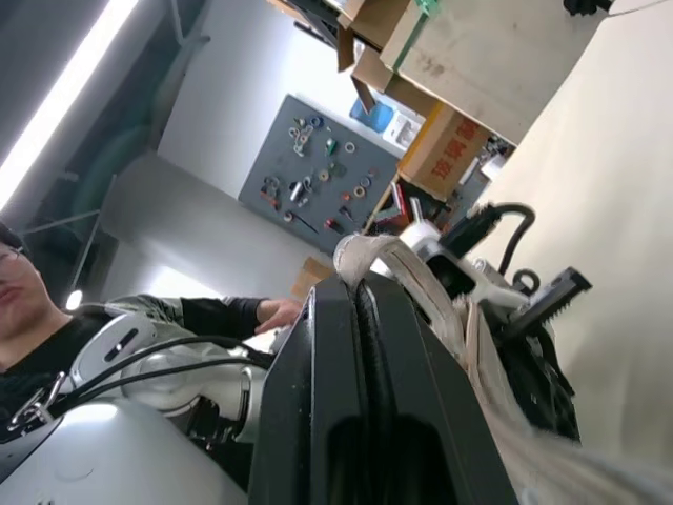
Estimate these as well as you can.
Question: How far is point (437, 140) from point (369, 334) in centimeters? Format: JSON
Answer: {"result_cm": 125.5}

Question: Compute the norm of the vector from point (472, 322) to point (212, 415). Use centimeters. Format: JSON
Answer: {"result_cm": 26.8}

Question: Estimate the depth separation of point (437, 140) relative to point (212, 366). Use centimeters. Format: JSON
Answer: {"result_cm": 89.9}

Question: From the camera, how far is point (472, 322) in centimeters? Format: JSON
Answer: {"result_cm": 12.3}

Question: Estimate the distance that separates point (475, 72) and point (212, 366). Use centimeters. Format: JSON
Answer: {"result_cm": 83.3}

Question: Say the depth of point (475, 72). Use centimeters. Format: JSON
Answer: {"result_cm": 88.5}

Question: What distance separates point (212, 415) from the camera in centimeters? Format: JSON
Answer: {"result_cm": 32.8}

